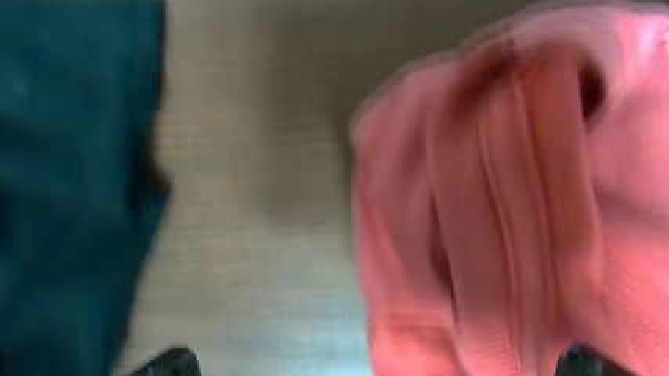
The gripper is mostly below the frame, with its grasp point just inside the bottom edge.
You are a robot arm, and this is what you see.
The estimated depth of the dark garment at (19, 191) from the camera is 0.176 m.
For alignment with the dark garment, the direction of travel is left.
